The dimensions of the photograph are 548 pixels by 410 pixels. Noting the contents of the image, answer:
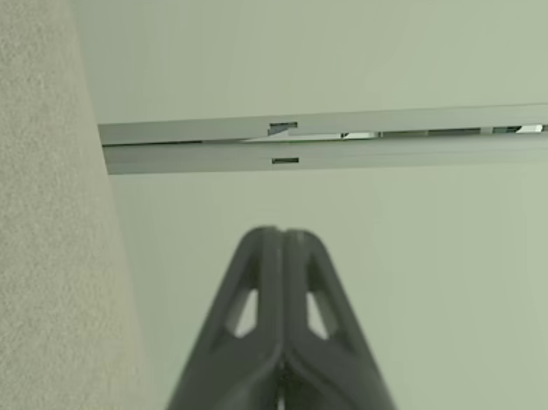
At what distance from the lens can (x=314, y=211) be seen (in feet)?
3.050

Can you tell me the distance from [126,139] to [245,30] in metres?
0.218

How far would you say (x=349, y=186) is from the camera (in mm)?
909

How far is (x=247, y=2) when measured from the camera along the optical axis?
0.791 metres

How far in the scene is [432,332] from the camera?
3.345 ft

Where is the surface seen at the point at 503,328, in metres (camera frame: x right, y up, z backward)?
(0.339, -0.181, -1.005)

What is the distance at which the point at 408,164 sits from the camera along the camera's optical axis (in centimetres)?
88.7

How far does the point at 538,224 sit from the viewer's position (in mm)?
919

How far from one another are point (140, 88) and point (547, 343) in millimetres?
692

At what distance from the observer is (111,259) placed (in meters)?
0.482

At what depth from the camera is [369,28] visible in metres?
0.802

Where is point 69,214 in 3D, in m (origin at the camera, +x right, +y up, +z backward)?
(-0.118, -0.005, -0.393)

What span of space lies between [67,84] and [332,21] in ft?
1.514

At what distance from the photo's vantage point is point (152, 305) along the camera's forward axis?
1019mm

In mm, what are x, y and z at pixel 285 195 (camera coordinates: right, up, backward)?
(16, 14, -920)
